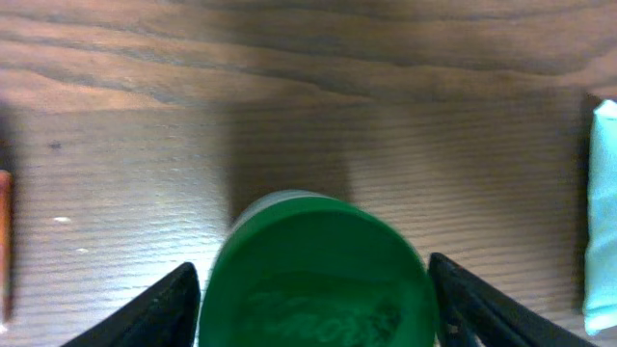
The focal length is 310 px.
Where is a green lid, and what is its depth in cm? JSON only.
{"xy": [320, 284], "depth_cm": 7.9}
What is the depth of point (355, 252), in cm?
8.1
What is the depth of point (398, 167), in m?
0.175
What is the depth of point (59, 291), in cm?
14.8
